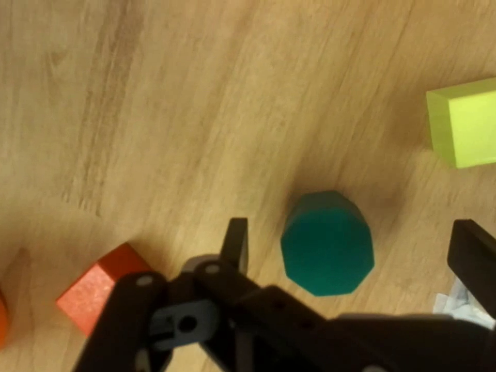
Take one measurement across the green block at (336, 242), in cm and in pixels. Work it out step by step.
Real size ≈ 3.6 cm
Edges: (281, 249), (371, 238)
Apparent size = √((371 - 281)² + (249 - 238)²) = 91 px
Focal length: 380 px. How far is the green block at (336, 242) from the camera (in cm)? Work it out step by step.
Depth = focal length · real size / apparent size = 380 · 3.6 / 91 = 15.0 cm
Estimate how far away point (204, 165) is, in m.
0.191
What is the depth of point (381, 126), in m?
0.180
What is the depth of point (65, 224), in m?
0.203
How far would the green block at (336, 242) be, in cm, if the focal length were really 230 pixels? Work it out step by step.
Depth = focal length · real size / apparent size = 230 · 3.6 / 91 = 9.1 cm
